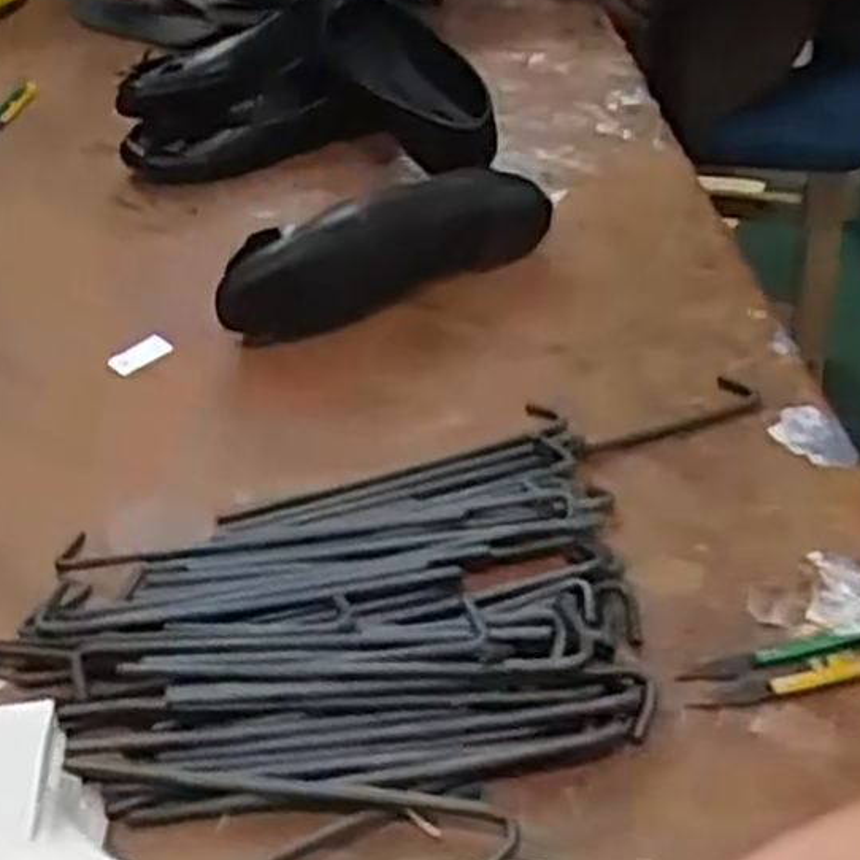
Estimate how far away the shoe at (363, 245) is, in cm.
80.0
